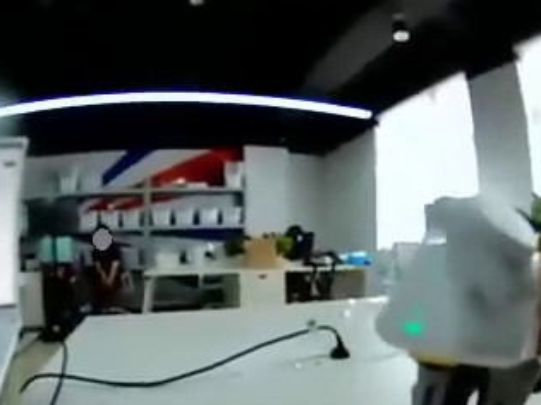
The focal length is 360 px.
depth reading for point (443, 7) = 226 centimeters
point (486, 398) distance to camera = 15 centimeters
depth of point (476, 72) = 273 centimeters
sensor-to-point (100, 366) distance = 53 centimeters
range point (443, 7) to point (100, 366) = 297 centimeters
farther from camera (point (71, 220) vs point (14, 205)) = Point (71, 220)
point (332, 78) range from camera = 368 centimeters
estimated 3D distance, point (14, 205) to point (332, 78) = 369 centimeters
